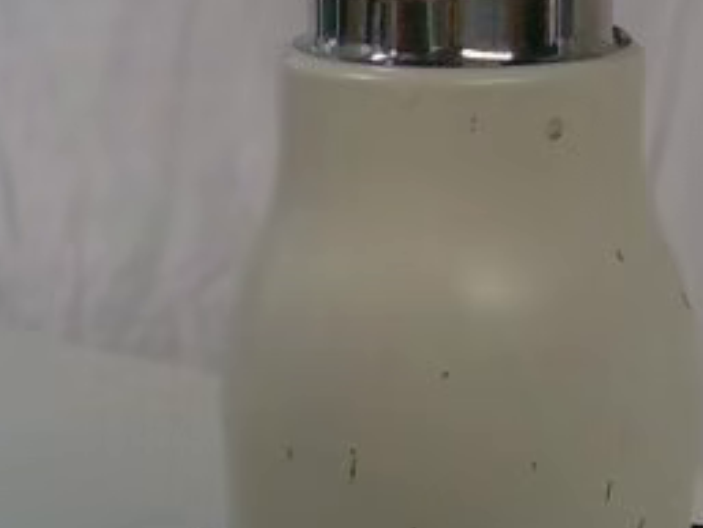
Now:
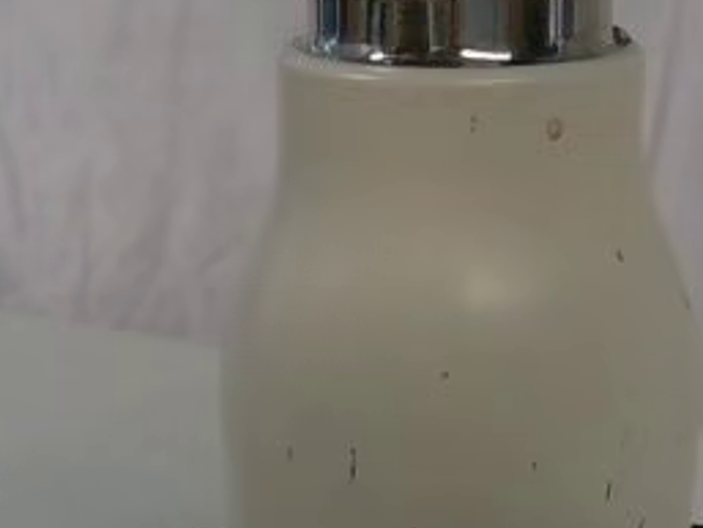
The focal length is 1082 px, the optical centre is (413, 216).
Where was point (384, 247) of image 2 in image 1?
moved
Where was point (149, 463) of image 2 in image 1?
[138, 492]
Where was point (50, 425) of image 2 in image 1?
[41, 448]
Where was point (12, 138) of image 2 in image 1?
[11, 152]
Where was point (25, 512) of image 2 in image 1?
out of view
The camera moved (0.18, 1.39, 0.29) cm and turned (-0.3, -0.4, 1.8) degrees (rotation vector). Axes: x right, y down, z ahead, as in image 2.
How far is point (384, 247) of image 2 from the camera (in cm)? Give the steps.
Same point in image 1: it moved, so can't triangulate
Depth by eye ≈ 12.4 cm
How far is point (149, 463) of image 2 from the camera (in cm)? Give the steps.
Same point in image 1: (138, 492)
Lens distortion: small
With the camera's turn undone = (138, 492) rotated by (0.3, 0.4, -1.8) degrees = (155, 494)
Disparity in y = 494 − 463 = 31 px
Pixels from centre = 494 − 216 = 278 px
Depth = (focal length × move down − pixels from centre × move ahead) / disparity = (1082 × 1.39 − 278 × 0.29) / 31 = (1503.98 − 80.62) / 31 = 1423.36 / 31 = 45.9 cm
